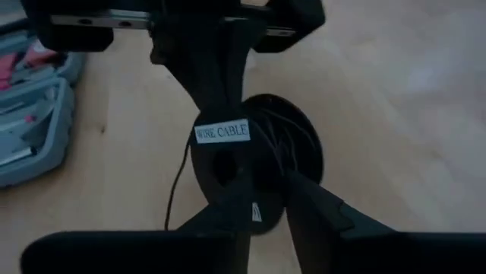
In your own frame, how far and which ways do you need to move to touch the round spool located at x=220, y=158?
0.9 inches left, 0.0 inches up and 0.8 inches forward
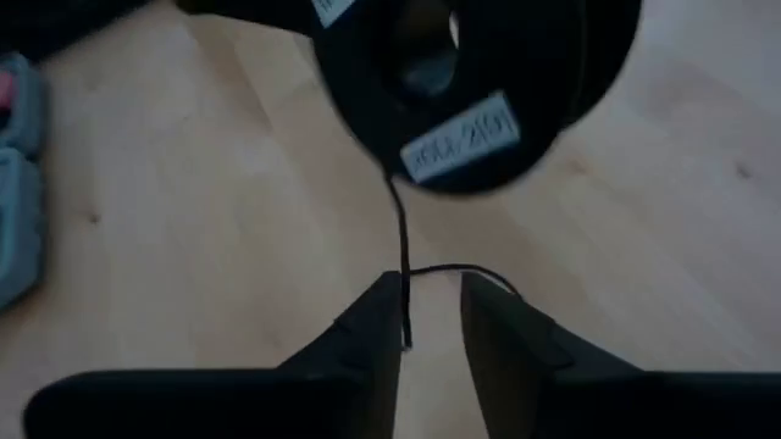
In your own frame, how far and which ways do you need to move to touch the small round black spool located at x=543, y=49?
0.6 inches right, 2.3 inches up and 0.9 inches back
